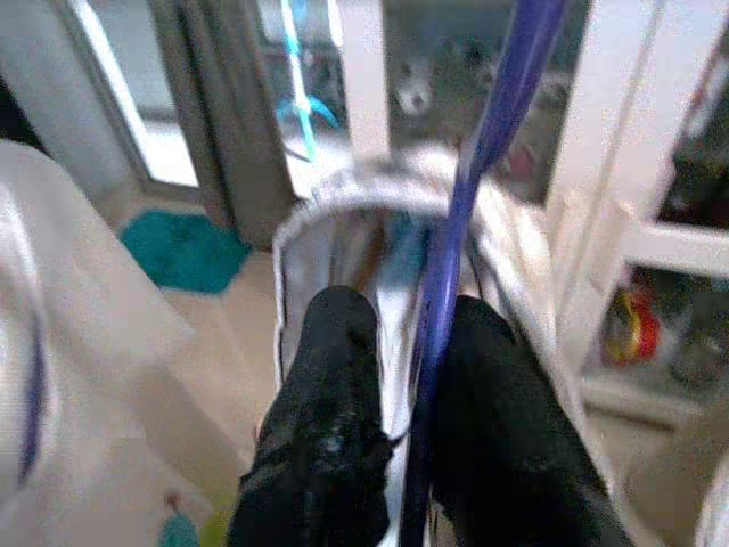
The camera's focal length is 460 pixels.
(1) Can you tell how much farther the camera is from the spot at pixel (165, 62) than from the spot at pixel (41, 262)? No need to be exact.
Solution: Approximately 29 inches
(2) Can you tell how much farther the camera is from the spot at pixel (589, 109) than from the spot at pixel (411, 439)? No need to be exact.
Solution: Approximately 18 inches
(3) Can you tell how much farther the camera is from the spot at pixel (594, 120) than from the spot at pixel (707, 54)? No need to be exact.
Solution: Approximately 3 inches
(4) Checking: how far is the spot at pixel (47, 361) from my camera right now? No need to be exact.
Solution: Approximately 9 inches
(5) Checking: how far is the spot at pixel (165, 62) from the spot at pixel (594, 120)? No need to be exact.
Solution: Approximately 34 inches
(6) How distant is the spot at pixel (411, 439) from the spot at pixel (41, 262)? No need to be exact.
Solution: Approximately 10 inches
